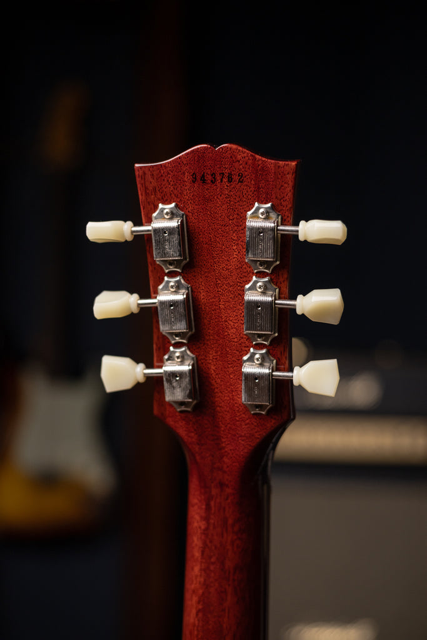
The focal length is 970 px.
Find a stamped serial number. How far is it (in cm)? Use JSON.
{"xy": [217, 177], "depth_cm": 52.3}
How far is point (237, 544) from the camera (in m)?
0.54
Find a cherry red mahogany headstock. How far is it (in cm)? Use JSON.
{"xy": [219, 288], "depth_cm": 53.4}
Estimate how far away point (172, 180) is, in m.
0.53
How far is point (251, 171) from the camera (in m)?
0.52
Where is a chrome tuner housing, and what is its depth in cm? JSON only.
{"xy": [262, 237], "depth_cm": 51.0}
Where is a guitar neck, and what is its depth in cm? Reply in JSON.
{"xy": [227, 551], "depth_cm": 54.2}
